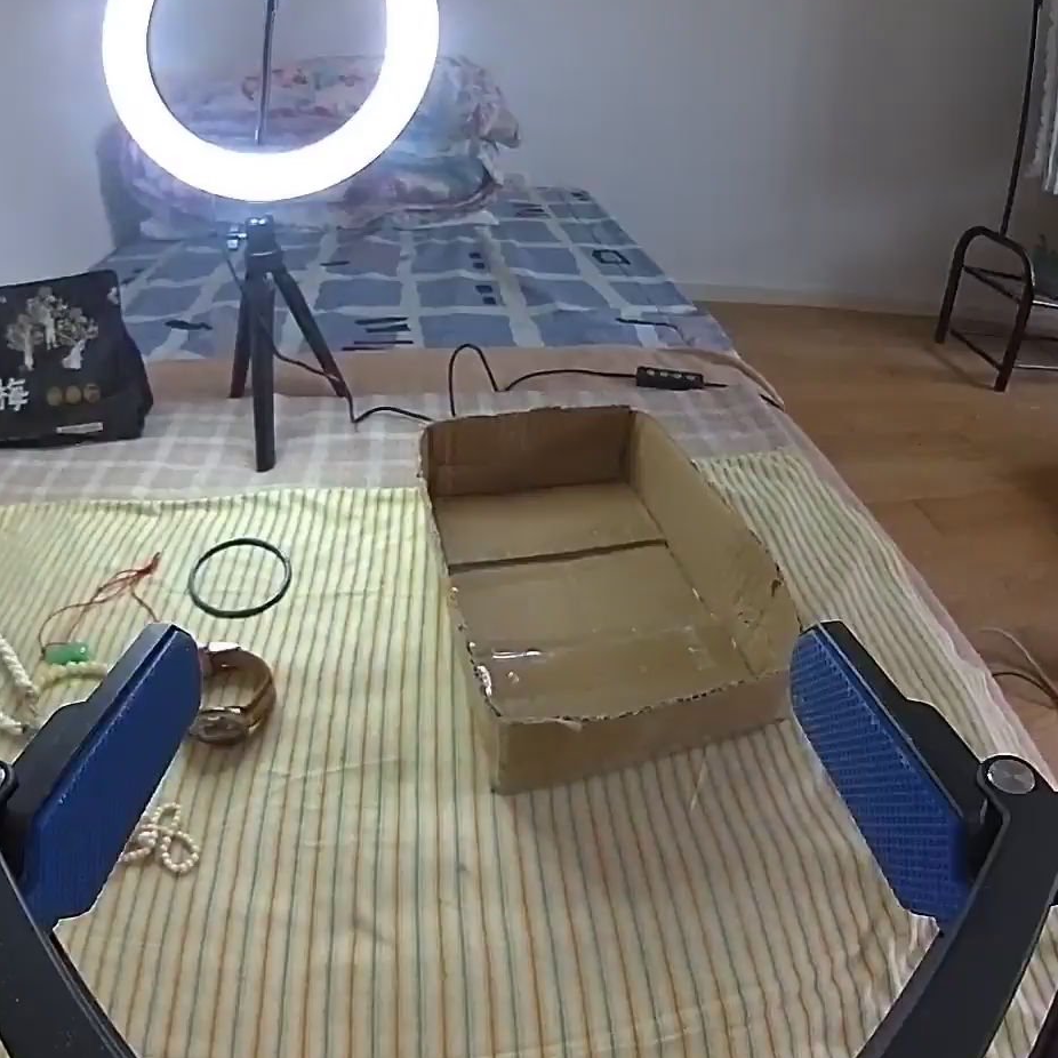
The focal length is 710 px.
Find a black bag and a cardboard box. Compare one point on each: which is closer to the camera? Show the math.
Black bag: at (24, 362), depth ~ 53.4 cm
Cardboard box: at (626, 620), depth ~ 40.7 cm
Depths: 40.7 < 53.4
Closer to the camera: cardboard box
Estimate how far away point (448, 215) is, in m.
1.292
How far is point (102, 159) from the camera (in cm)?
111.1
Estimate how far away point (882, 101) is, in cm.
163.1
